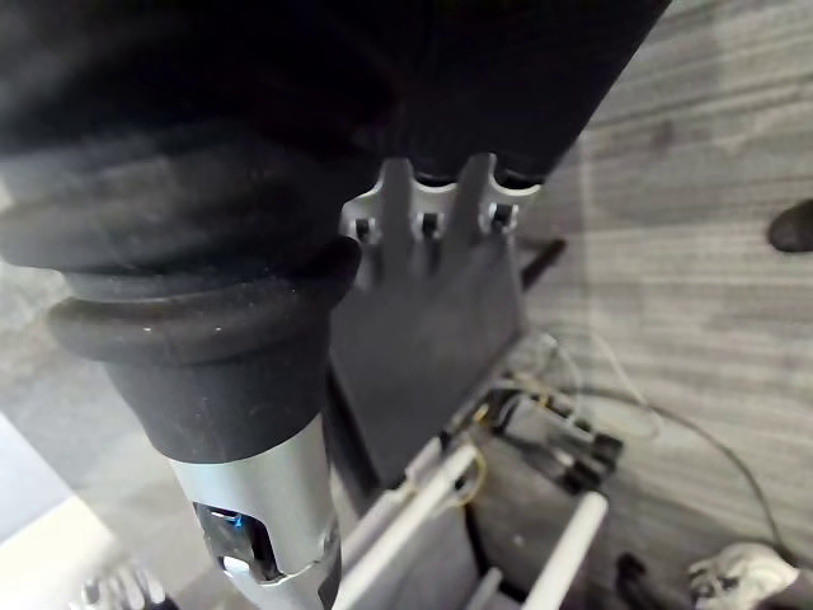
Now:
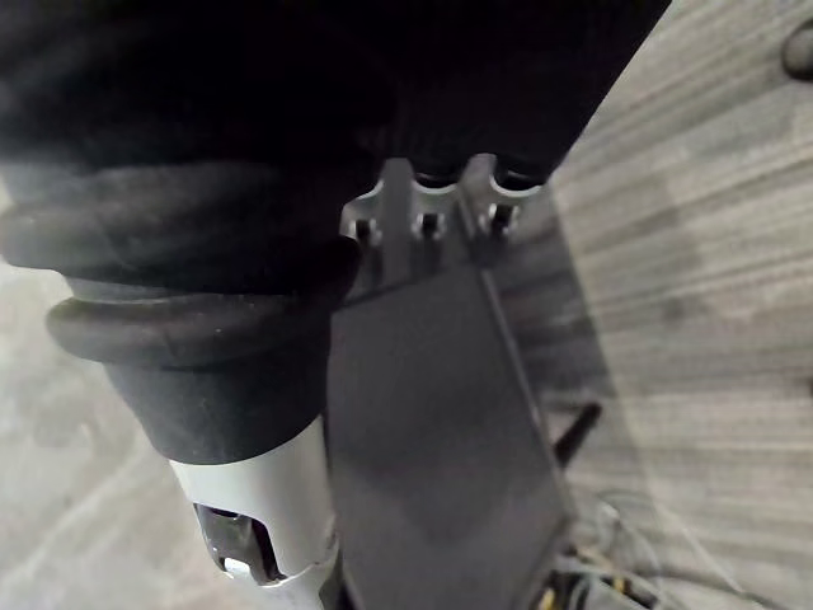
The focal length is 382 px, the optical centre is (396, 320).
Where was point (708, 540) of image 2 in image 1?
[629, 364]
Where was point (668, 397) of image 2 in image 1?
[631, 231]
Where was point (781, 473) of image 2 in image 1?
[712, 305]
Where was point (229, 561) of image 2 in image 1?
on the gripper
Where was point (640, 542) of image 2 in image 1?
[570, 366]
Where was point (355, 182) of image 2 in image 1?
on the gripper
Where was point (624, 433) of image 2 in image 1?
[580, 269]
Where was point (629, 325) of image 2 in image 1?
[614, 154]
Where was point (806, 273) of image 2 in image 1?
[801, 100]
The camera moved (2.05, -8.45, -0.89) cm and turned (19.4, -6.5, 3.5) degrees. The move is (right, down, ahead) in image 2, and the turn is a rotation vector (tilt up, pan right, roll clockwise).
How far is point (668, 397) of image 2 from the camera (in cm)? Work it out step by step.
In image 1: (631, 231)
Lens distortion: small
With the camera's turn undone = (631, 231) rotated by (-19.4, 6.5, -3.5) degrees = (685, 344)
Parallax in y = 344 - 397 = -53 px
Pixels from centre = 344 - 320 = 24 px
Depth = (focal length * move down - pixels from centre * move ahead) / parallax = (382 * (-8.45) - 24 * (-0.89)) / (-53) = (-3227.9 - (-21.36)) / (-53) = -3206.54 / (-53) = 60.5 cm
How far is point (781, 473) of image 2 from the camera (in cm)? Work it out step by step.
In image 1: (712, 305)
Lens distortion: too large to triangulate
Estimated depth ≈ 54.3 cm
